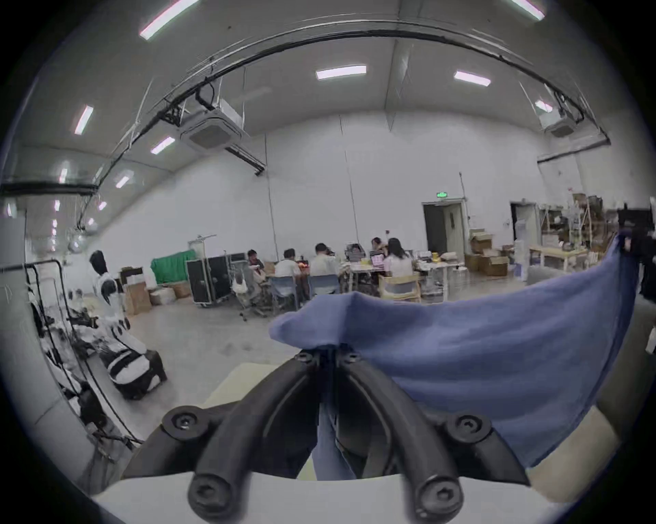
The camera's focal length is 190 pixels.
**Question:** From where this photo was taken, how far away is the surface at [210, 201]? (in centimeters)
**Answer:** 615.0

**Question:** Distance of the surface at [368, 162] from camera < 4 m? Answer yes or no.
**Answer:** no

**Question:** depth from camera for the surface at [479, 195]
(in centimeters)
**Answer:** 485.1

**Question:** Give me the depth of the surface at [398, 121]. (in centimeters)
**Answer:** 491.7

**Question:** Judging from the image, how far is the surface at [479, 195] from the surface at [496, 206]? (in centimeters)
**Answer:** 80.4

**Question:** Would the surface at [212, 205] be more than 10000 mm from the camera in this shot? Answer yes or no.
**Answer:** no

